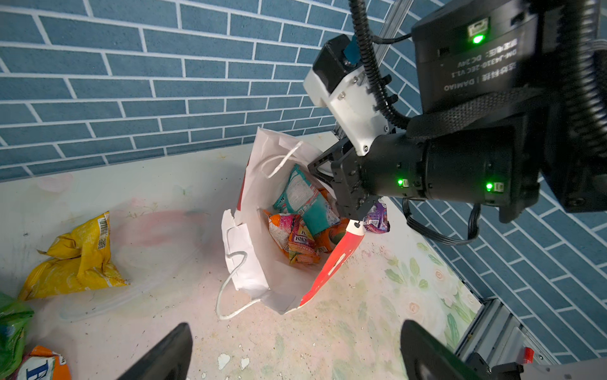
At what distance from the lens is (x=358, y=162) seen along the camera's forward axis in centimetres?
19.8

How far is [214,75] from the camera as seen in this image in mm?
474

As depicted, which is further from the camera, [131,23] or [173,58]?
[173,58]

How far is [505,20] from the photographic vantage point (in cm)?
9.6

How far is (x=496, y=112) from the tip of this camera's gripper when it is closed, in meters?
0.144

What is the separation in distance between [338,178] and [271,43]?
17.80 inches

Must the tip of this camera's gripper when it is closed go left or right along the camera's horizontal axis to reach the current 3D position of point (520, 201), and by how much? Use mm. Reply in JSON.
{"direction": "right", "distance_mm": 131}

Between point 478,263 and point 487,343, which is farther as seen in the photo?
point 478,263

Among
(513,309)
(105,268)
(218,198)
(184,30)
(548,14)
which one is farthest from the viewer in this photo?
(513,309)

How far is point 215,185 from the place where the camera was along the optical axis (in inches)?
20.90

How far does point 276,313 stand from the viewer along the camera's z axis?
416mm

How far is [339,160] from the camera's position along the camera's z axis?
19.1cm

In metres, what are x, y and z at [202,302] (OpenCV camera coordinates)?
(-0.169, 0.161, 0.388)

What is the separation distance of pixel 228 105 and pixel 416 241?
645 mm

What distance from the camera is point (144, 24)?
0.359 meters

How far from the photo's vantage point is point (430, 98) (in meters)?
0.127

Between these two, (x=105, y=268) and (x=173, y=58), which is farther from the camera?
(x=173, y=58)

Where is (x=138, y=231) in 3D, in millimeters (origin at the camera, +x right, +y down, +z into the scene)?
(-308, 43, 419)

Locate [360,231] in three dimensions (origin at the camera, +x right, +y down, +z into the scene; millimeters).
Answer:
(75, 26, 247)

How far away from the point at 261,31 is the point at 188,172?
34.2 cm

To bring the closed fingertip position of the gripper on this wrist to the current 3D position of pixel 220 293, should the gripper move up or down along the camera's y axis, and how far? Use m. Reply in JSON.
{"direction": "down", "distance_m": 0.100}

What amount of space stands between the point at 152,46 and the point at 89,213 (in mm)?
313

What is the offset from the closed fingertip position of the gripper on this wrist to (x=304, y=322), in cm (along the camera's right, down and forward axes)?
(2.0, 16.1, 32.9)

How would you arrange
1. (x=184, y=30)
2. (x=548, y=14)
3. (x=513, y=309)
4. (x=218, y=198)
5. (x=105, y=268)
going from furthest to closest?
(x=513, y=309)
(x=218, y=198)
(x=184, y=30)
(x=105, y=268)
(x=548, y=14)

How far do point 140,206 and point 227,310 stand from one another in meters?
0.274

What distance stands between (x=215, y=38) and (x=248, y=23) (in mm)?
75

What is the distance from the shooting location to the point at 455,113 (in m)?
0.115
